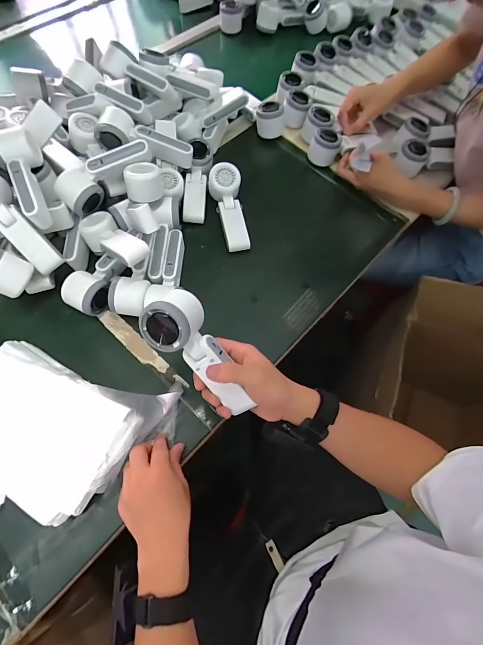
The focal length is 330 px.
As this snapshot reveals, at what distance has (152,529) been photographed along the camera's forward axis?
0.363 meters

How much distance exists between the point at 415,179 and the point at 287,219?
0.299 metres

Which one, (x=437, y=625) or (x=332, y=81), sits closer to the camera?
(x=437, y=625)

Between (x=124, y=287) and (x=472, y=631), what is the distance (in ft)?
1.663

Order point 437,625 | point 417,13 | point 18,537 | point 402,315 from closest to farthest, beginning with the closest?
point 437,625, point 18,537, point 402,315, point 417,13

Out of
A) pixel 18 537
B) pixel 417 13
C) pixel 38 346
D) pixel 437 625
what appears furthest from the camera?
pixel 417 13

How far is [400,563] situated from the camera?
31.9cm

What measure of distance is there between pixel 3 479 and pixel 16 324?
0.775 ft

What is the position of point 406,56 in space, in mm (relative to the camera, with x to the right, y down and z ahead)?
(408, -655, 814)

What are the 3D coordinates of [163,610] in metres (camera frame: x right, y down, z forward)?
(-0.078, 0.288, 0.330)

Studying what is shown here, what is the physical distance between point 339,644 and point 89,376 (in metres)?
0.440

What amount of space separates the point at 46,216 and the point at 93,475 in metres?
0.375

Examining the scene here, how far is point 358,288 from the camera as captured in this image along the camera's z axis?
1.246 metres

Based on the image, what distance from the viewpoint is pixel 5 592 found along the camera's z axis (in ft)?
1.264

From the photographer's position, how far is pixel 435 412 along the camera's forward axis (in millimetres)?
1272

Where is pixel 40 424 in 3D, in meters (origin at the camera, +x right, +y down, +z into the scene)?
(-0.261, 0.132, 0.428)

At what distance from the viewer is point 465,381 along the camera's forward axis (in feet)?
3.546

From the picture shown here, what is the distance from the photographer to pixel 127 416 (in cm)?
43.8

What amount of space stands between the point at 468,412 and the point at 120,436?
47.04 inches

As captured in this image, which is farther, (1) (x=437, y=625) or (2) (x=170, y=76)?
(2) (x=170, y=76)

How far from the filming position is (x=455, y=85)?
0.764 meters

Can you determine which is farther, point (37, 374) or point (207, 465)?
point (207, 465)

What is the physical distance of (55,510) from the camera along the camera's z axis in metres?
0.384
